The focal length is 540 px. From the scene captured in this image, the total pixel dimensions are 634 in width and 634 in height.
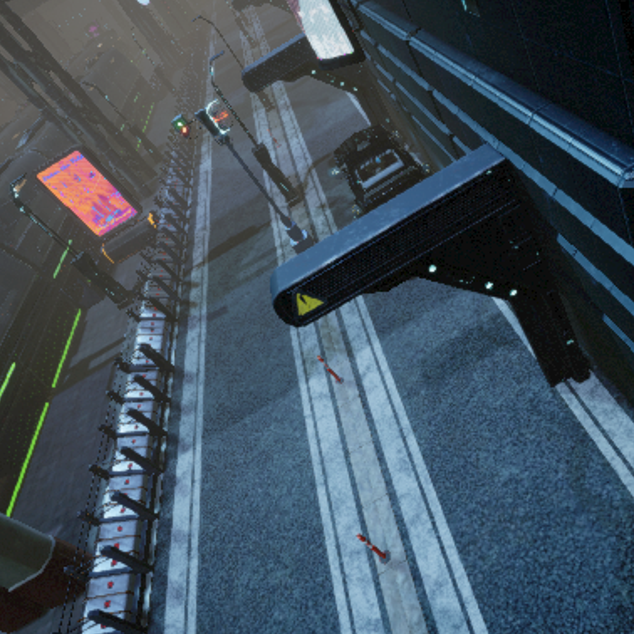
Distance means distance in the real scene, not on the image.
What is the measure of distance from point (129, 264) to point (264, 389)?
13.2m

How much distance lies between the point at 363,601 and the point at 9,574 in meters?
7.31

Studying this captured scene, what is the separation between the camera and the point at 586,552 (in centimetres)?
763

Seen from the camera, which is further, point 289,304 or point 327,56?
point 327,56

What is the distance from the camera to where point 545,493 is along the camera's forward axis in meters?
8.46

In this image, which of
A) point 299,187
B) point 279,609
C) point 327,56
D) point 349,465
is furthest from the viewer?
point 299,187

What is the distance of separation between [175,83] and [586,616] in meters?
52.0

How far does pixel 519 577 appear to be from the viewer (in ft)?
26.2

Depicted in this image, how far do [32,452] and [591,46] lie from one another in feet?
68.9

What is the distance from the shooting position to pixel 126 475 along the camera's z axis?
13895 mm

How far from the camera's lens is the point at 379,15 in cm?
987

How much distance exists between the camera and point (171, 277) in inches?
808

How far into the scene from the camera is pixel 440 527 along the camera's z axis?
9.16m

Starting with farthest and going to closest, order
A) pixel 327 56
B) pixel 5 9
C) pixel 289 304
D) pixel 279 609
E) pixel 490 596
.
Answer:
1. pixel 5 9
2. pixel 327 56
3. pixel 279 609
4. pixel 490 596
5. pixel 289 304

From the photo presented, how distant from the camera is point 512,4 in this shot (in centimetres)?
426

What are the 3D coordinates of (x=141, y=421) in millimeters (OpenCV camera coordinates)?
(-4249, 2552, 14589)

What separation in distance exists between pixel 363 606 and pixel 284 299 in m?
5.37

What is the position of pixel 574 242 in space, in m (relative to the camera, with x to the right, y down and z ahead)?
(2.93, -0.84, 5.67)

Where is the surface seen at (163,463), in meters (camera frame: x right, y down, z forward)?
(-3.62, 3.53, 14.29)

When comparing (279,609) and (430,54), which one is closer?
(430,54)

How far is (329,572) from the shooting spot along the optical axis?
9.84 metres

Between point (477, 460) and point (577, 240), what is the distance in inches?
206

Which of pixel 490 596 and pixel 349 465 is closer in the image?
pixel 490 596
